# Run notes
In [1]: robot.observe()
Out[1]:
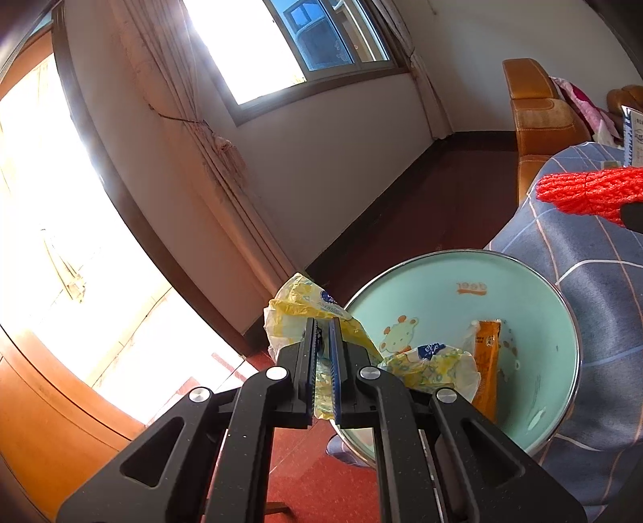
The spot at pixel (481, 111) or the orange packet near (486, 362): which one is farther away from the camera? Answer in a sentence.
Out of the spot at pixel (481, 111) and the orange packet near (486, 362), the one further from the camera is the spot at pixel (481, 111).
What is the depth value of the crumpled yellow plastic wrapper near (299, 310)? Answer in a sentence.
The camera sees the crumpled yellow plastic wrapper near (299, 310) at a depth of 0.13 m.
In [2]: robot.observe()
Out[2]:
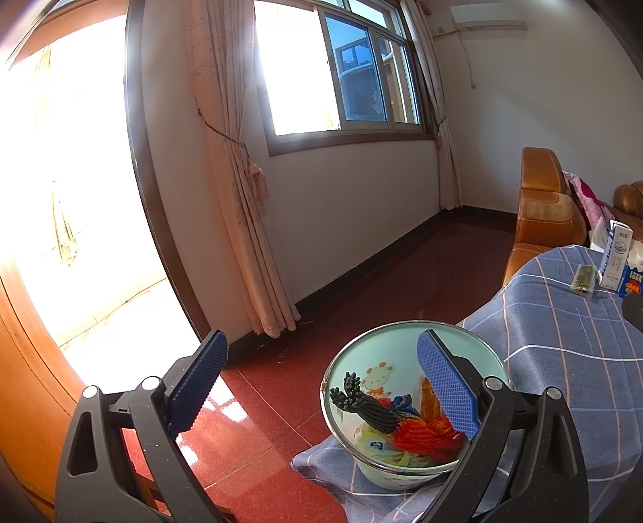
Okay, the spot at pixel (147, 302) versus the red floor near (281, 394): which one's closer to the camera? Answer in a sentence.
The nearer to the camera, of the spot at pixel (147, 302) and the red floor near (281, 394), is the red floor near (281, 394).
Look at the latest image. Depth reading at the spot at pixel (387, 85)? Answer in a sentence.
The spot at pixel (387, 85) appears at a camera distance of 1.52 m.
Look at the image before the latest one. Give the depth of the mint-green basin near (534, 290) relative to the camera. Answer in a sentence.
From where the picture was taken, the mint-green basin near (534, 290) is about 0.17 m away.
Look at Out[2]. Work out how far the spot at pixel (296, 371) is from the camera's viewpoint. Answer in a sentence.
From where the picture was taken, the spot at pixel (296, 371) is about 1.01 m away.
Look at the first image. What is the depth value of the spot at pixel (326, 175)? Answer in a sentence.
The distance from the camera to the spot at pixel (326, 175) is 1.24 m.
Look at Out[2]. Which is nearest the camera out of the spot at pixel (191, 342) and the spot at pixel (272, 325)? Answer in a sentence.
Comparing the spot at pixel (191, 342) and the spot at pixel (272, 325), the smaller distance from the camera belongs to the spot at pixel (272, 325).
